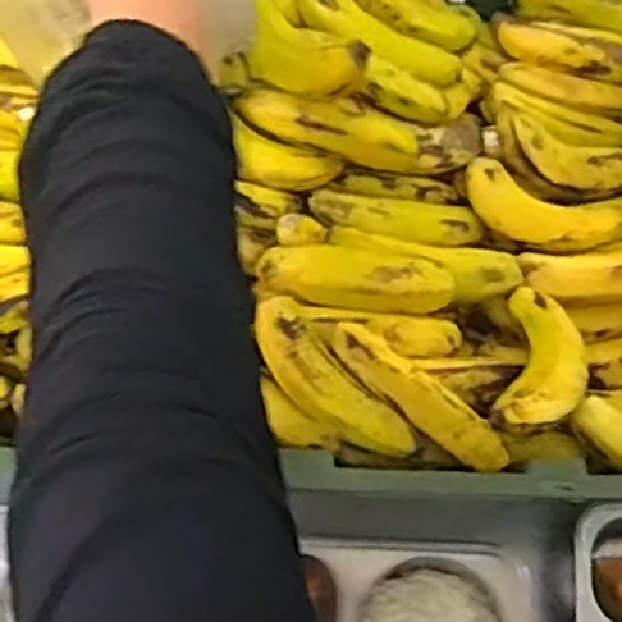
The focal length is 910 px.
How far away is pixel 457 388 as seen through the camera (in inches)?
19.59

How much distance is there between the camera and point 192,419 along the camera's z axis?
11.61 inches

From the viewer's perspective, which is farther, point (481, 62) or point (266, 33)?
point (481, 62)

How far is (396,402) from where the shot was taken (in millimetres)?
456

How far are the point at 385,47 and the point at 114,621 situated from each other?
43.2 cm

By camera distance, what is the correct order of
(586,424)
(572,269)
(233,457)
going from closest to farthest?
1. (233,457)
2. (586,424)
3. (572,269)

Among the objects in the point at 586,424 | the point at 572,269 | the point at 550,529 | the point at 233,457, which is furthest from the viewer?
the point at 550,529

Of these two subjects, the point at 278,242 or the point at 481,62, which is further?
the point at 481,62

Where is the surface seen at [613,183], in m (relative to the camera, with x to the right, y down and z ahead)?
(0.194, -0.081, 0.577)

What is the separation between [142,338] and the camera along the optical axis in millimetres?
313

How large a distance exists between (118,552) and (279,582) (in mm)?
51

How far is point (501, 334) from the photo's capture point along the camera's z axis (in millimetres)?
569

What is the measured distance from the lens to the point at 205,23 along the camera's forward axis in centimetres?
49.7

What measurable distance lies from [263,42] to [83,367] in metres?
0.304

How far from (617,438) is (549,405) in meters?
0.046

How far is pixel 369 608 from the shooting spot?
0.553 meters

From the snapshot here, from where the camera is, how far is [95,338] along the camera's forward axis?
0.310m

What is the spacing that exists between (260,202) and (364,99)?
0.091m

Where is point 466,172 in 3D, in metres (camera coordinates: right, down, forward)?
(0.101, -0.089, 0.586)

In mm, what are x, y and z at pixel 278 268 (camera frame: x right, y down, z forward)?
(-18, -24, 528)

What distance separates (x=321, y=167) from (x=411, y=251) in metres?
0.077

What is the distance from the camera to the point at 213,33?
19.73 inches

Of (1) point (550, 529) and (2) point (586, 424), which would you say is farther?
(1) point (550, 529)
